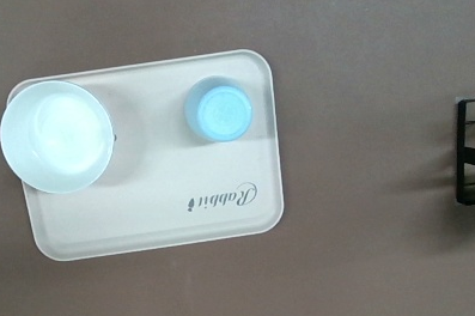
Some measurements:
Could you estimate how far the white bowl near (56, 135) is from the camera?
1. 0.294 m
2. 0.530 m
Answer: 2. 0.530 m
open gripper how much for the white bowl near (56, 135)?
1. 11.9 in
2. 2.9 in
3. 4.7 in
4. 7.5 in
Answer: 3. 4.7 in
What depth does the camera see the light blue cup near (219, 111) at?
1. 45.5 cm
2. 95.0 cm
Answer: 1. 45.5 cm
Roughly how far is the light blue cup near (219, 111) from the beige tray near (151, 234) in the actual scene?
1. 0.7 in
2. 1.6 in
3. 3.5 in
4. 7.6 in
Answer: 4. 7.6 in
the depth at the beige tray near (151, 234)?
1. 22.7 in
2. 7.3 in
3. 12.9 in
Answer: 1. 22.7 in
